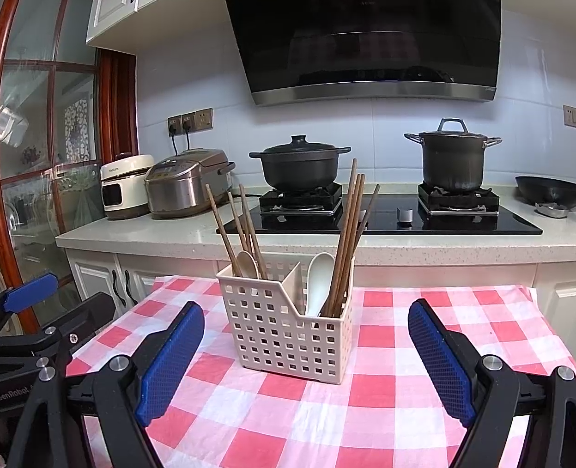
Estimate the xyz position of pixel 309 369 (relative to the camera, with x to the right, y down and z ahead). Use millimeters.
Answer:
(25, 168, 324)

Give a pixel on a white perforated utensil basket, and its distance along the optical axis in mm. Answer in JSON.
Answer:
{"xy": [287, 331], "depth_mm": 315}

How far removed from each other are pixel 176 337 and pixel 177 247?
0.601 metres

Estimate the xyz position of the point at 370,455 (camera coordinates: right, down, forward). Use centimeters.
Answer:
(7.7, 22.2, 21.3)

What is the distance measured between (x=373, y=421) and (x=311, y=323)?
135 millimetres

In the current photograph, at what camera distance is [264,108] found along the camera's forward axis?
1.082 metres

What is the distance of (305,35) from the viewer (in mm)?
764

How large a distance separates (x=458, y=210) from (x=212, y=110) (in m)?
1.044

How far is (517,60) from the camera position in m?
0.702

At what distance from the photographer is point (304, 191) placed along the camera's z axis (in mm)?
784

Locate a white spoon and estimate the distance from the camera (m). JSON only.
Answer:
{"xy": [318, 279], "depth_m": 0.348}

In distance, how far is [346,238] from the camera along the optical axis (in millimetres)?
330

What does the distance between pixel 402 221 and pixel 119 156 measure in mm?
1068

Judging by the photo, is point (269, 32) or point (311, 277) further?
point (269, 32)

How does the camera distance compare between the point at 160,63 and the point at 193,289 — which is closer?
the point at 193,289

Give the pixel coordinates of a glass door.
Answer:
(27, 154)

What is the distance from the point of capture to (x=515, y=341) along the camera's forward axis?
12.24 inches

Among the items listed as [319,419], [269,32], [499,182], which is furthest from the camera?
[499,182]

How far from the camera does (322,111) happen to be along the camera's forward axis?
102.3 cm

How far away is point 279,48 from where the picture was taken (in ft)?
2.675
